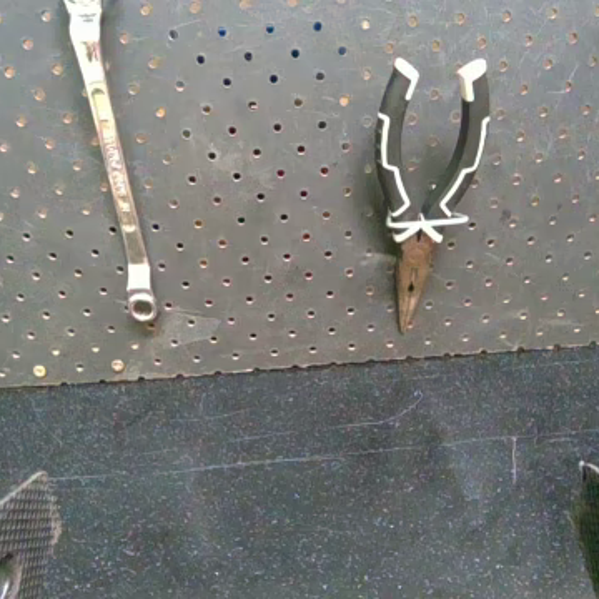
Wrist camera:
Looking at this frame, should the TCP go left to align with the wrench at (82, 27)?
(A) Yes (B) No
(A)
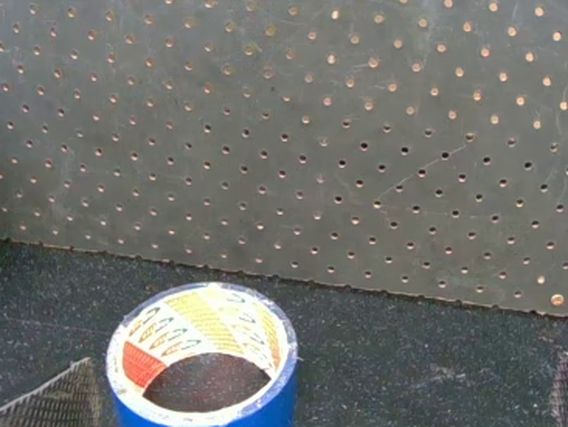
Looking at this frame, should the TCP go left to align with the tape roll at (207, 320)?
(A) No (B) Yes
(B)
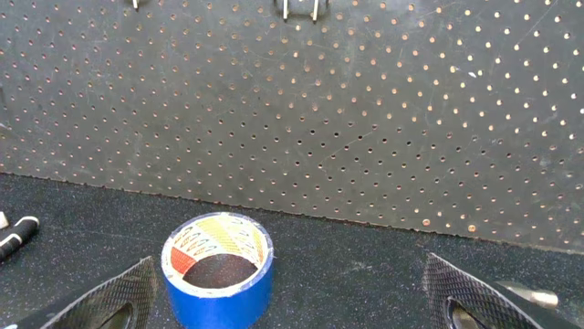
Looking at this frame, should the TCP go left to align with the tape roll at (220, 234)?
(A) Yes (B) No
(A)
